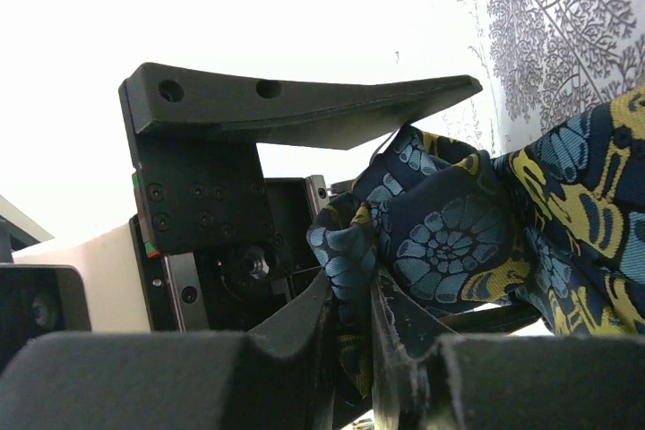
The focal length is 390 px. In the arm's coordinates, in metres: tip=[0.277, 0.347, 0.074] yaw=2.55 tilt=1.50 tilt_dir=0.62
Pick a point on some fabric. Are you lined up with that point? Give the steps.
Fabric: at (580, 226)
Where the gripper would land, going straight down: (356, 267)
Offset right in the image ≈ -0.033 m (measured parallel to the ground, though from here the point appears right of the landing spot)
Offset up in the image ≈ 0.046 m
Image right, in the arm's axes = (cos(yaw), sin(yaw)) = (cos(2.55), sin(2.55)) = (-0.830, 0.558)
Image up, in the arm's axes = (-sin(yaw), cos(yaw)) = (-0.558, -0.830)
Move = offset right · image right + offset up · image up = -0.033 · (-0.830, 0.558) + 0.046 · (-0.558, -0.830) = (0.002, -0.057) m
Target = tip + move = (0.277, 0.347) + (0.002, -0.057) = (0.279, 0.290) m
Length of the move = √(0.002² + (-0.057)²) = 0.057 m
Lined up (within 0.02 m)? 0.057 ≥ 0.02, so no
